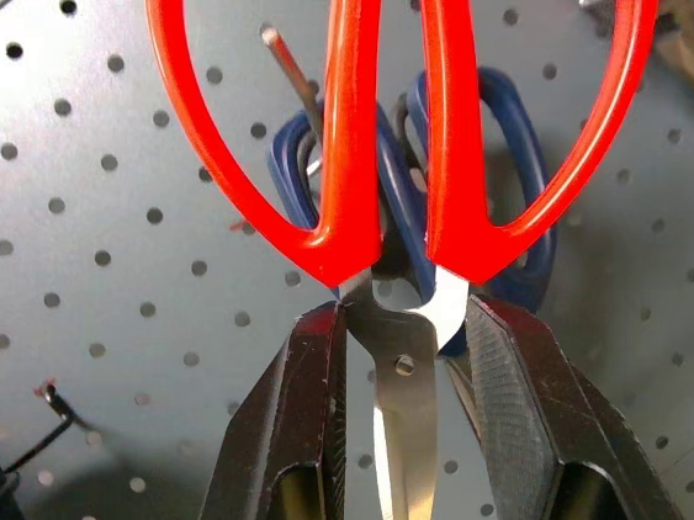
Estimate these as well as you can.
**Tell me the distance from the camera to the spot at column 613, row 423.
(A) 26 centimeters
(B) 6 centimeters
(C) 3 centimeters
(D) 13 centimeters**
B

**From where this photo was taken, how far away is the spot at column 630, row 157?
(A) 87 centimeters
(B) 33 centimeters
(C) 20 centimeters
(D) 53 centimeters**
C

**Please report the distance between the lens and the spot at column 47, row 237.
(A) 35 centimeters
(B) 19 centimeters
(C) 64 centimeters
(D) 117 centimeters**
B

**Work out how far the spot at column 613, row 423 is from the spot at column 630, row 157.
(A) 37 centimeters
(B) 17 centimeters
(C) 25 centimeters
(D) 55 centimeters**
B

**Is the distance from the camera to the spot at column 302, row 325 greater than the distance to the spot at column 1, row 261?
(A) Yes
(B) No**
B

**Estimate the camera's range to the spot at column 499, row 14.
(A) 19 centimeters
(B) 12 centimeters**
A

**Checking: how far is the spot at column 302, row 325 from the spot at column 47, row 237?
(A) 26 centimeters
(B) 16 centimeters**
B

